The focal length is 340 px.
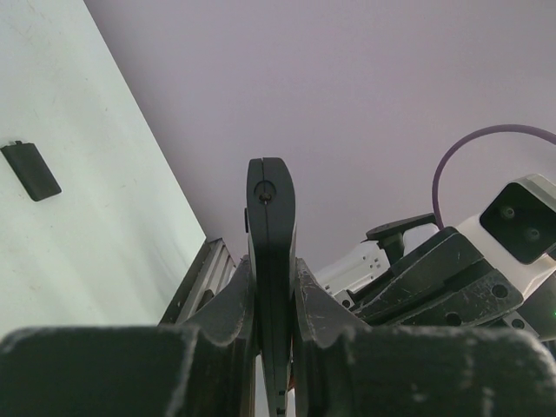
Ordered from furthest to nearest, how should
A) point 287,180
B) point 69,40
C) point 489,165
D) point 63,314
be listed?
point 489,165 → point 69,40 → point 63,314 → point 287,180

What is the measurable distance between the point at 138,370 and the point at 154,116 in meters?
0.76

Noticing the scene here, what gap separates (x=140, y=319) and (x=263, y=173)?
15.12 inches

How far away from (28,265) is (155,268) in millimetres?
208

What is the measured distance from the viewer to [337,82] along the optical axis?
699mm

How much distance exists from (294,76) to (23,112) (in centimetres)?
48.9

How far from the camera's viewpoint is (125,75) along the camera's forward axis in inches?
27.36

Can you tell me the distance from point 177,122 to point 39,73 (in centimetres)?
33.2

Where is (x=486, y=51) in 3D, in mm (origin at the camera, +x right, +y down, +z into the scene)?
(415, -322, 677)

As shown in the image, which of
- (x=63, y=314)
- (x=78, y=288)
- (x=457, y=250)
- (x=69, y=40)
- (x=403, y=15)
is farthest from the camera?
(x=403, y=15)

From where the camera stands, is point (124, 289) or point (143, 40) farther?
point (143, 40)

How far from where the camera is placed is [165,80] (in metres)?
0.70

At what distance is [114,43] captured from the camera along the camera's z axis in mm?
678

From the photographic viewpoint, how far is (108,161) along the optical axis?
477mm

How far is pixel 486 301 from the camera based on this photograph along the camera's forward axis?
19.8 cm

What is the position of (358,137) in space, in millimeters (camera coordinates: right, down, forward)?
(167, -159, 733)

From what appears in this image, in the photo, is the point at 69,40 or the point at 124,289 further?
the point at 69,40

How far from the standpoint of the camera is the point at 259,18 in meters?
0.67

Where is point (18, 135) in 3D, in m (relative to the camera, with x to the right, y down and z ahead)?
(-0.262, -0.075, 0.335)

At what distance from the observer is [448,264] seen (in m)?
0.21

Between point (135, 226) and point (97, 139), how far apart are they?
0.13 meters

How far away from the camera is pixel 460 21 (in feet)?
2.17

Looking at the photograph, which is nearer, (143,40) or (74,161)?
(74,161)
